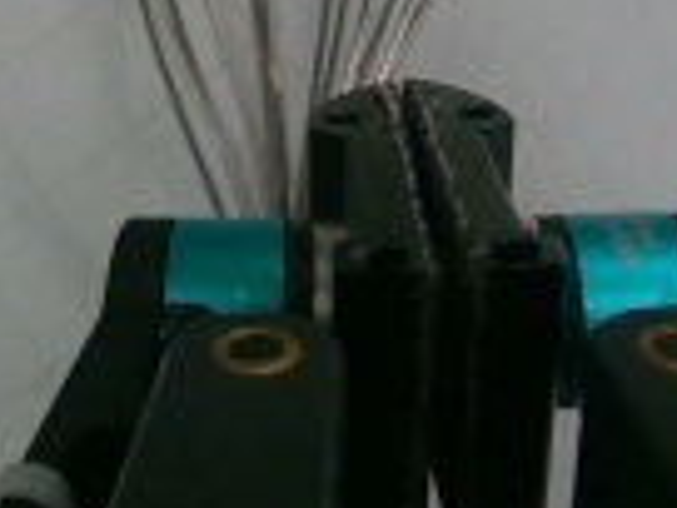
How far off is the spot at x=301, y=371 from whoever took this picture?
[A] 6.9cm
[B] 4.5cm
A
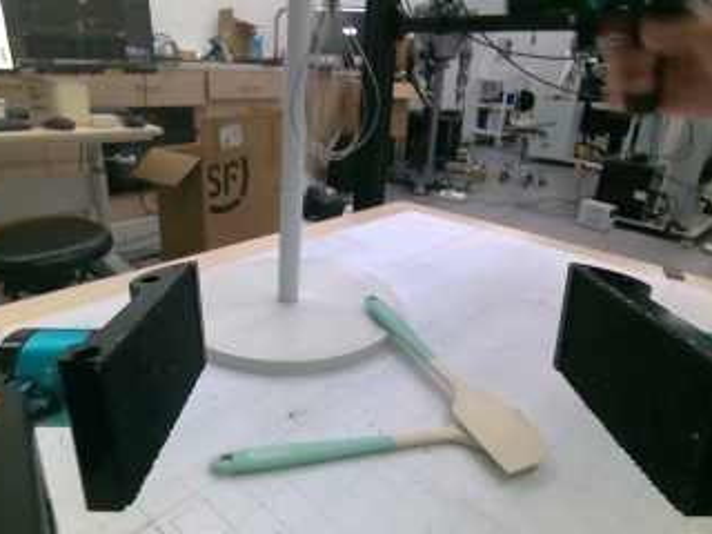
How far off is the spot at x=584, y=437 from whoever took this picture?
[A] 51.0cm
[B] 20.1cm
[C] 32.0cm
C
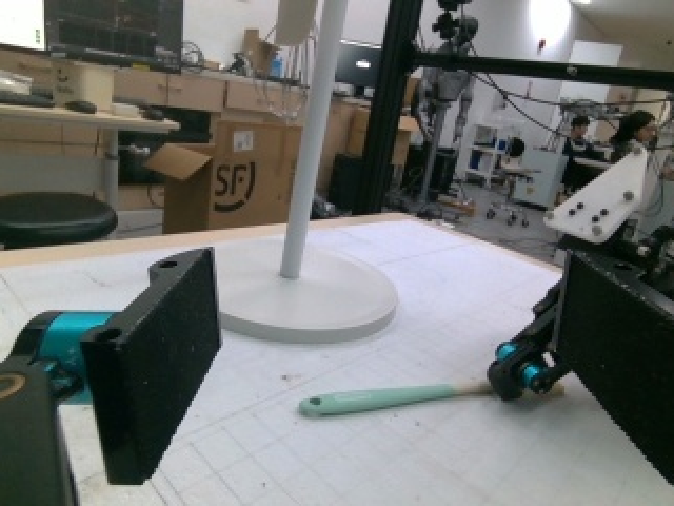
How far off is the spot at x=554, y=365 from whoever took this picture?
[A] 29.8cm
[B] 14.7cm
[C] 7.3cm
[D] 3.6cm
A
